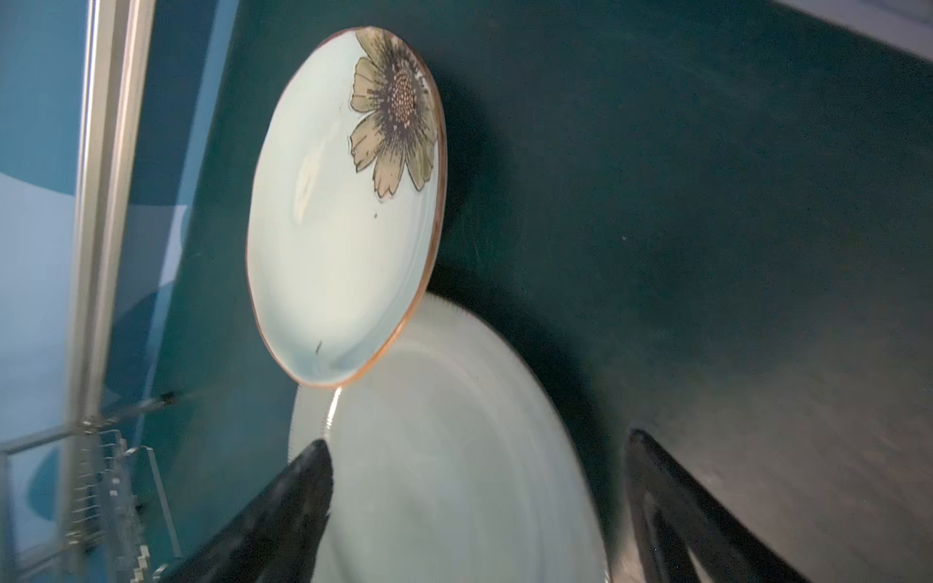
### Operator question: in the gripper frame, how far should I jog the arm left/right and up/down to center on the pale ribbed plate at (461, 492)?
Left 0.3 centimeters and down 9.7 centimeters.

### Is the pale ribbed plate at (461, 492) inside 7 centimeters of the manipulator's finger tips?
No.

